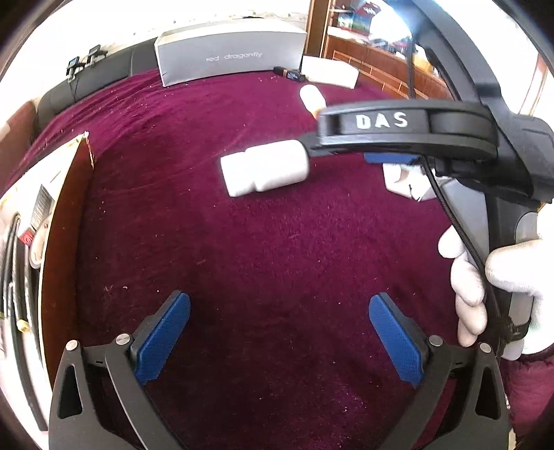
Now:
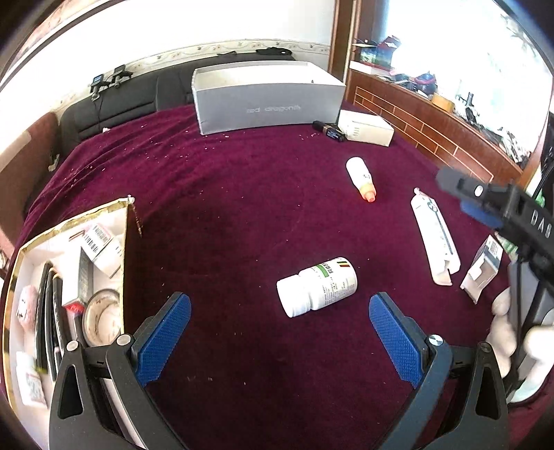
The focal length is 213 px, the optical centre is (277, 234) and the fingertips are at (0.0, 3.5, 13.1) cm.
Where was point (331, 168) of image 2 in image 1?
[286, 99]
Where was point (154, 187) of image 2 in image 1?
[112, 131]
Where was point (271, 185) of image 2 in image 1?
[221, 113]
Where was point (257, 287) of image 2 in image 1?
[187, 190]
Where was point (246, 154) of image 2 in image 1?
[202, 94]
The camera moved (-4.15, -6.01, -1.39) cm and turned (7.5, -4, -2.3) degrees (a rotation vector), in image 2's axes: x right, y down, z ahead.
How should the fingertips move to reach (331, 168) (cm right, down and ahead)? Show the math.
In image 1: (286, 99)
Lens distortion: too large to triangulate
Depth by eye ≈ 29.7 cm
Right of the camera ≈ 8.0 cm
Down from the camera ≈ -9.8 cm
Offset = (right, down, depth) - fingertips = (8.0, -9.8, 29.7) - (0.0, 3.5, 13.1) = (8.0, -13.3, 16.6) cm
If I closed now, would that point be between the fingertips? no
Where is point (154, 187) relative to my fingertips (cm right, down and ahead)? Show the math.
In image 1: (112, 131)
Lens distortion: too large to triangulate
Depth by eye ≈ 25.1 cm
Right of the camera ≈ -16.9 cm
Down from the camera ≈ -6.4 cm
Offset = (right, down, depth) - fingertips = (-16.9, -6.4, 25.1) - (0.0, 3.5, 13.1) = (-16.9, -9.9, 12.0) cm
If I closed now, would that point be between the fingertips? no
